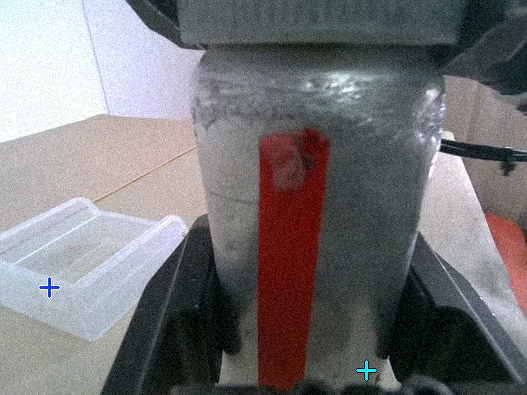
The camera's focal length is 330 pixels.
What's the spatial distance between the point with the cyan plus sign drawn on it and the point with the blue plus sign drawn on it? approximately 185 mm
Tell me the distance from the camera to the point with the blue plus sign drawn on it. approximately 184 mm
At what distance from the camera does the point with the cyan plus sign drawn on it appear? approximately 71 mm
